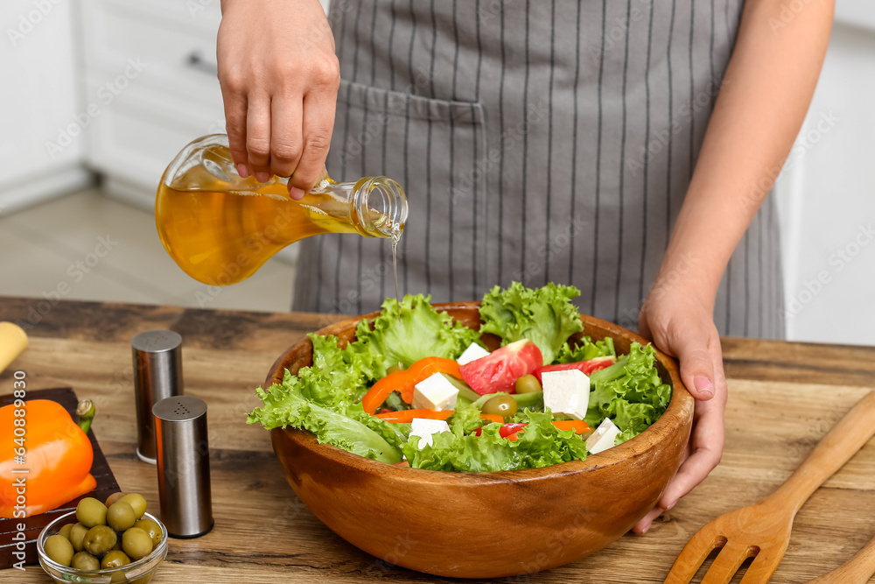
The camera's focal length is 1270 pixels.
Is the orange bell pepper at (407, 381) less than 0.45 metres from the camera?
No
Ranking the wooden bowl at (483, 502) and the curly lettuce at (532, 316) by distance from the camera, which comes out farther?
The curly lettuce
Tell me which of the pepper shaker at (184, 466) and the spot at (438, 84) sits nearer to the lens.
The pepper shaker at (184, 466)
